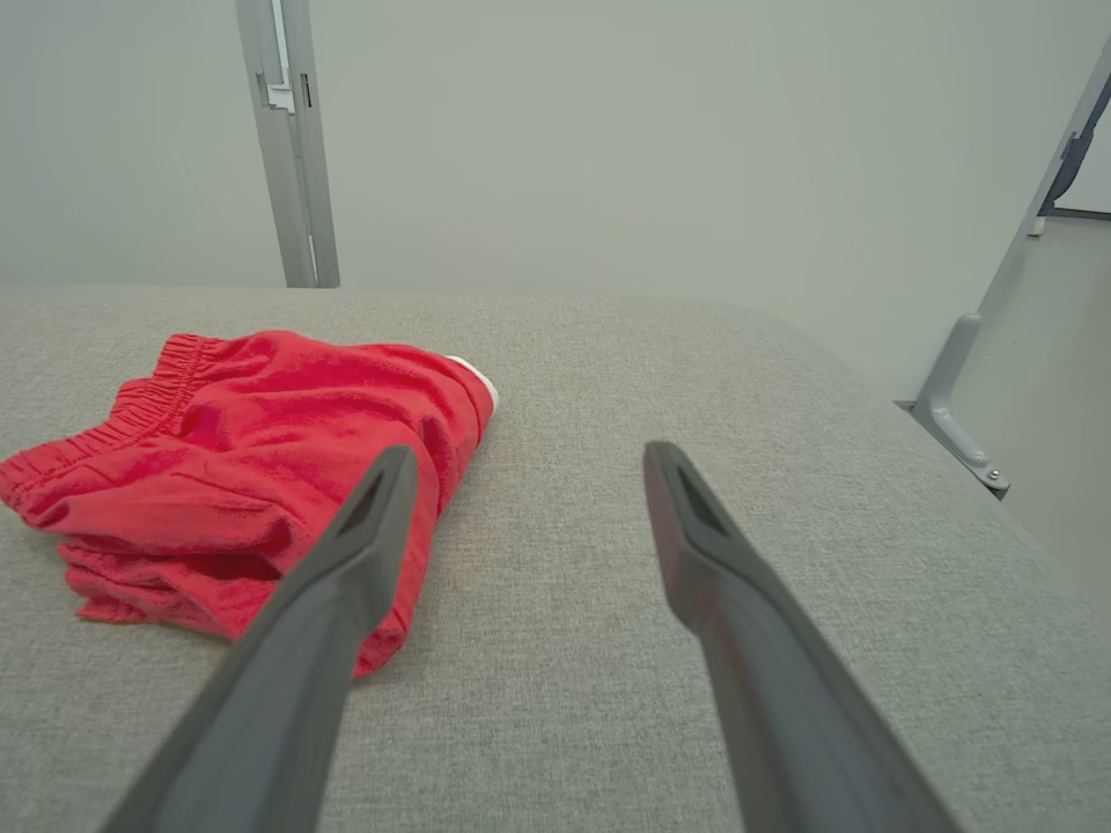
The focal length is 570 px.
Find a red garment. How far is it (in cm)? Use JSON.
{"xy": [192, 493], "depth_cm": 19.0}
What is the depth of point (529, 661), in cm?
20.7
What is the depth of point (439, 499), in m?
0.227
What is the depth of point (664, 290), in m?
0.803
